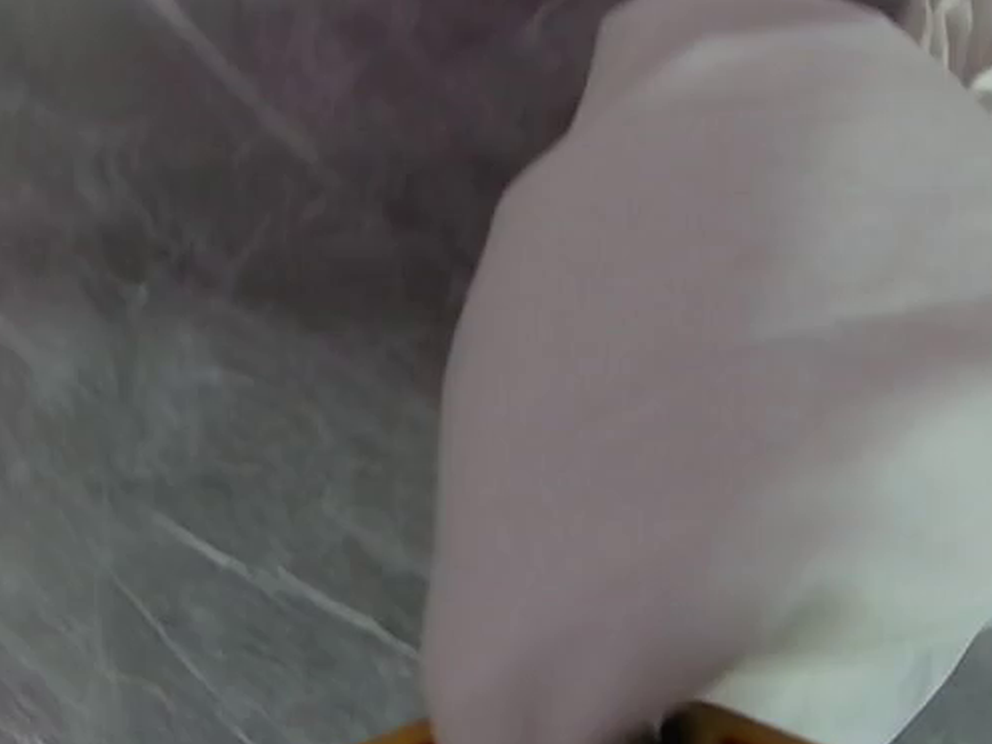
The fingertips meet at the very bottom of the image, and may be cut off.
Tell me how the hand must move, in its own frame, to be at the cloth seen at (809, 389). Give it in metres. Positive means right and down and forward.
[+0.024, -0.033, +0.024]
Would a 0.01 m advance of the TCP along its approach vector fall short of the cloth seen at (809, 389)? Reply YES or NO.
YES
